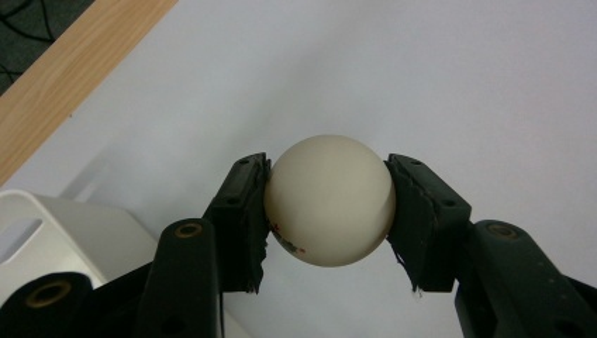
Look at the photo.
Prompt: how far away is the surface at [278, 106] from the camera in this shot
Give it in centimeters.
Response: 26.4 centimeters or so.

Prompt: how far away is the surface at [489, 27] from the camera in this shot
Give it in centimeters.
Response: 25.9 centimeters or so.

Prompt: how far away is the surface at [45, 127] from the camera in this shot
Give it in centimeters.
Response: 31.0 centimeters or so.

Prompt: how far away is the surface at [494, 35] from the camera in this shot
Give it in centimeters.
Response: 25.7 centimeters or so.

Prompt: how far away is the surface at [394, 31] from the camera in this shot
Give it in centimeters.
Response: 26.6 centimeters or so.

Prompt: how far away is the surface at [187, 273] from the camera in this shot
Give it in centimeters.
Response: 5.7 centimeters or so.

